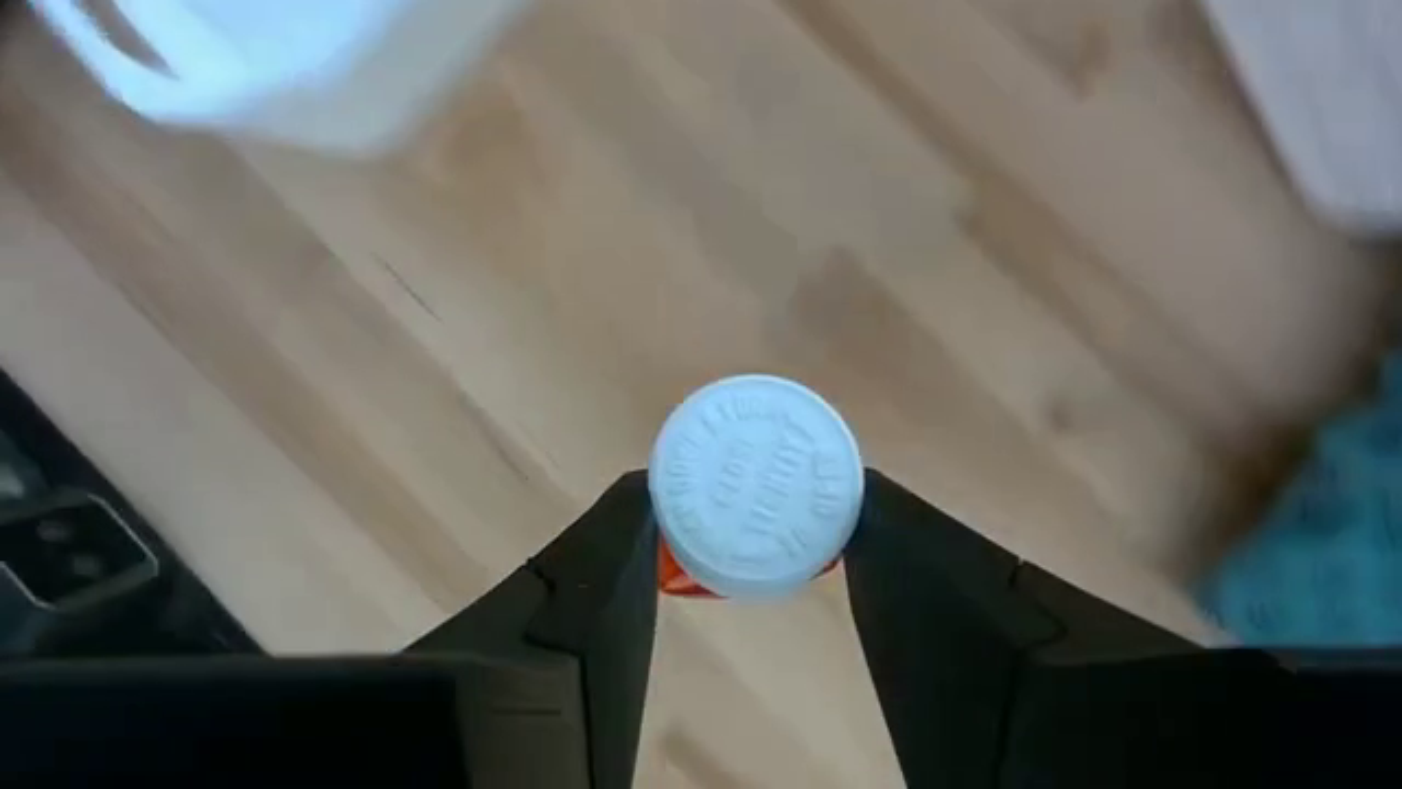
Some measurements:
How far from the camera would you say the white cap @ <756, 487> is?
The white cap @ <756, 487> sits about 3.7 in away.
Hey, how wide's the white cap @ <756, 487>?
1.1 in, roughly.
